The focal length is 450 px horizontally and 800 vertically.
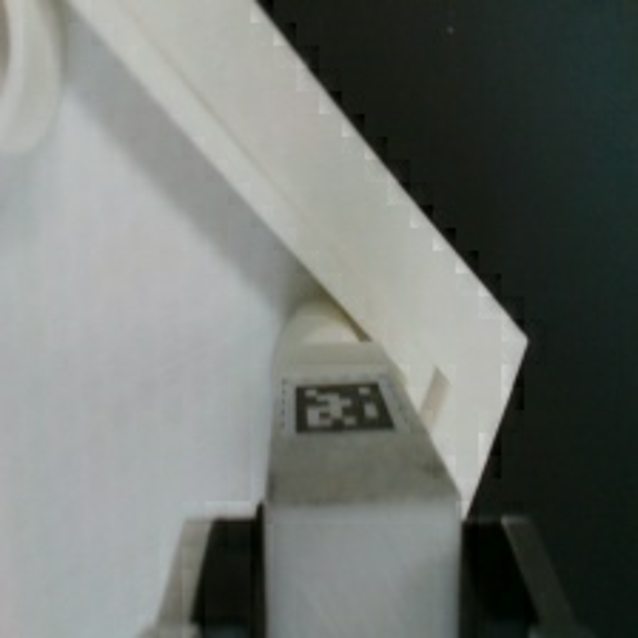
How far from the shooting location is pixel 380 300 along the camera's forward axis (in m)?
0.14

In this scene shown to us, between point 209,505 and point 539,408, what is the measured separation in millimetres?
132

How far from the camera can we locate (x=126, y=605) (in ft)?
0.54

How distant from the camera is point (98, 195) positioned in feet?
0.49

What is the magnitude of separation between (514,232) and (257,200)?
0.332 feet

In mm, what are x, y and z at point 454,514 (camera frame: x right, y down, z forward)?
(21, 18, 71)

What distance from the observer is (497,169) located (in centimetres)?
16.8

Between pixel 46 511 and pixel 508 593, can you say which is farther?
pixel 46 511

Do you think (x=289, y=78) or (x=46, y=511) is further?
(x=46, y=511)

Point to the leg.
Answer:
(348, 428)

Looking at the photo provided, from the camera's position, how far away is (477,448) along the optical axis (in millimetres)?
146

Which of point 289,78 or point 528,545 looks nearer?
point 528,545

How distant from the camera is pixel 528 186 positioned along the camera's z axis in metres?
0.17

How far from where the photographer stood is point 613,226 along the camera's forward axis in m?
0.18

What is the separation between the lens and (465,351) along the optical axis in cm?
14.2

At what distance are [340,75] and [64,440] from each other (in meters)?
0.12

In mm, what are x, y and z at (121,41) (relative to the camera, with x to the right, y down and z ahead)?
(-53, -40, 119)

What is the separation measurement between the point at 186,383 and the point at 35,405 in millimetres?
49
